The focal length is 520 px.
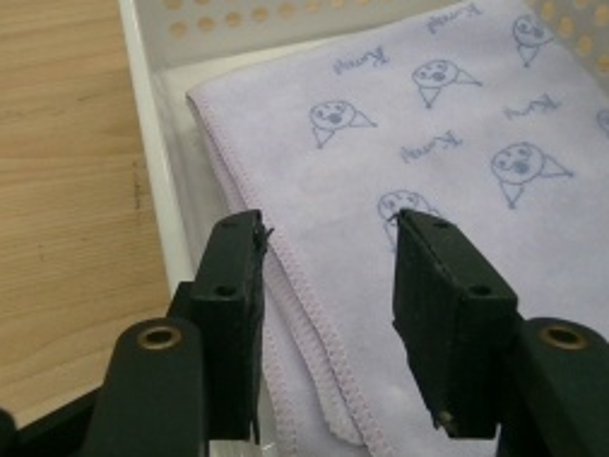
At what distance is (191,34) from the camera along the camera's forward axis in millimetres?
273

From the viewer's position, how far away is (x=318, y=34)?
0.300 m

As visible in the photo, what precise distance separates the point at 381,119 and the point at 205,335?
0.170 m

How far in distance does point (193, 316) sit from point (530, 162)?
176 millimetres

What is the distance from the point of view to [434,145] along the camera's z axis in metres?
0.216

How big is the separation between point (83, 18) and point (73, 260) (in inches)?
7.00

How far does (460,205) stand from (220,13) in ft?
0.535

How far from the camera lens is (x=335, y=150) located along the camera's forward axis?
215 millimetres

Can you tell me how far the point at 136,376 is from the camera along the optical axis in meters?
0.062

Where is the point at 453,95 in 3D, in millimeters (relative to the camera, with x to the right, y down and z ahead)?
(65, -58, 231)

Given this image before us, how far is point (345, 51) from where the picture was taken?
0.247 meters

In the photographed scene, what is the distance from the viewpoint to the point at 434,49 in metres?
0.244

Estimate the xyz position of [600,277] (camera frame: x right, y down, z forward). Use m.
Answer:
(0.105, 0.017, 0.191)

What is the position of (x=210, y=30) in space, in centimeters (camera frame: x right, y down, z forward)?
(-5.1, -10.7, 27.6)

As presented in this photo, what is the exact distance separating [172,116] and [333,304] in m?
0.142

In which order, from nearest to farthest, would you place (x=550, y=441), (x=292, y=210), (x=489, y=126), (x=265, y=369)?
1. (x=550, y=441)
2. (x=265, y=369)
3. (x=292, y=210)
4. (x=489, y=126)

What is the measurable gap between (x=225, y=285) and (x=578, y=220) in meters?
0.167

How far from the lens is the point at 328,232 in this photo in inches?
7.34

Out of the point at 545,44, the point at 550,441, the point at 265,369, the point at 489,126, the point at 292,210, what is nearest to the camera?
the point at 550,441

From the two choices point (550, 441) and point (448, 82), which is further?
point (448, 82)

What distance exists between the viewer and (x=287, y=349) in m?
0.165

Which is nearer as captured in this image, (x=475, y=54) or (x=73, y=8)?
(x=475, y=54)

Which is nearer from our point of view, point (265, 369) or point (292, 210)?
point (265, 369)
